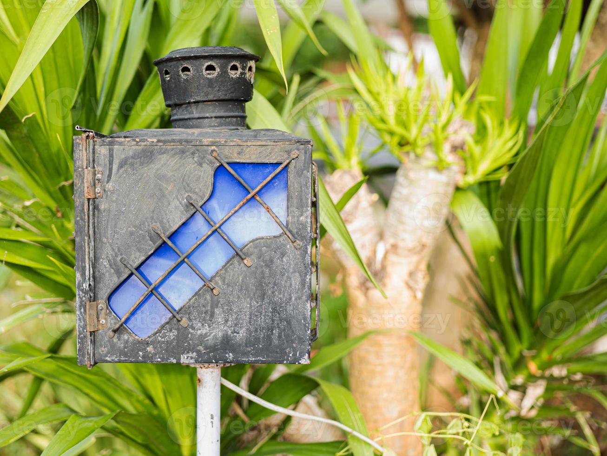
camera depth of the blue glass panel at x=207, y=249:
85.2 cm.
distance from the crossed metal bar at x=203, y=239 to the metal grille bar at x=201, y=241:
0.4 cm.
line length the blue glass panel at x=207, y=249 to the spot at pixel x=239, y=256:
3.4 cm.
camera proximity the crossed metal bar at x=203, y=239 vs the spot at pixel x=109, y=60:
The crossed metal bar at x=203, y=239.
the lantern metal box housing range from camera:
85.1 cm.
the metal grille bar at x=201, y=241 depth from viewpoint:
84.2 cm.
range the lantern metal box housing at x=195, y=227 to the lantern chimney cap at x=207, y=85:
15.3 cm.
